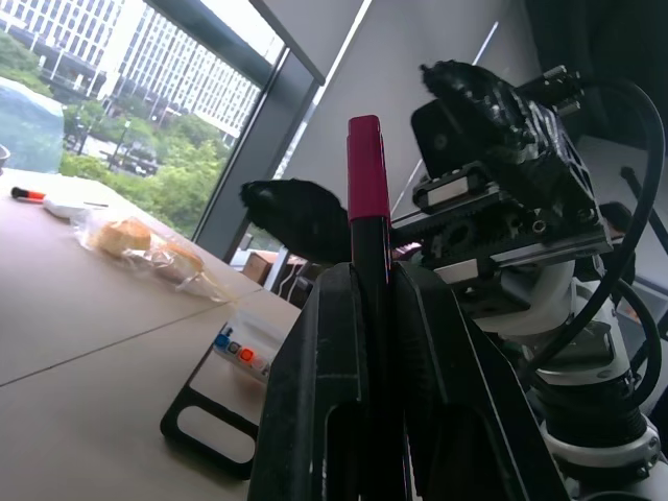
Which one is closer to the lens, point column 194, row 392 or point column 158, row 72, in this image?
Point column 194, row 392 is closer to the camera.
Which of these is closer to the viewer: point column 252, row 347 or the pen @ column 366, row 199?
The closer one is the pen @ column 366, row 199.
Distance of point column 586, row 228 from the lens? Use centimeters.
Around 13.7 cm.
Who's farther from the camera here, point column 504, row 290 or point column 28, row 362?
It would be point column 28, row 362.
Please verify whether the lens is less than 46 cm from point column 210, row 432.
yes
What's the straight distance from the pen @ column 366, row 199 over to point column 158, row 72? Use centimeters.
The distance is about 181.8 cm.
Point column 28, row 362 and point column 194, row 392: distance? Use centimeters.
The distance is about 11.7 cm.
